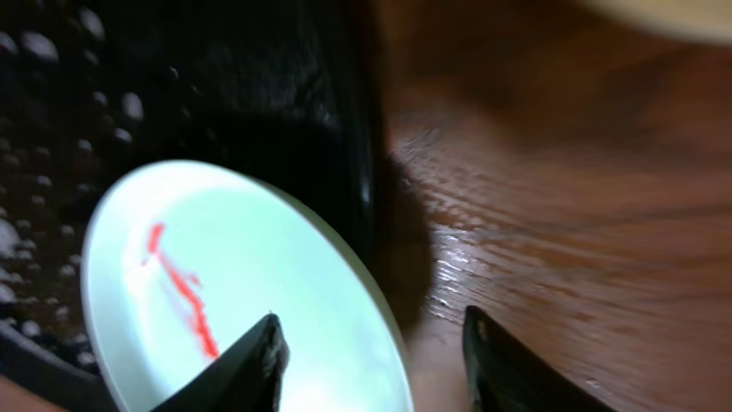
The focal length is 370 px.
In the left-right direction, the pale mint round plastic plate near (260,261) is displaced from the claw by 0.044 m to the left.
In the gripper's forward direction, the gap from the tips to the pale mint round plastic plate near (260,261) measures 0.063 m.
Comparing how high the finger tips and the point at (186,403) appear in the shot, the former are higher.
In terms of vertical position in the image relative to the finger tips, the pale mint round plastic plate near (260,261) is further up.
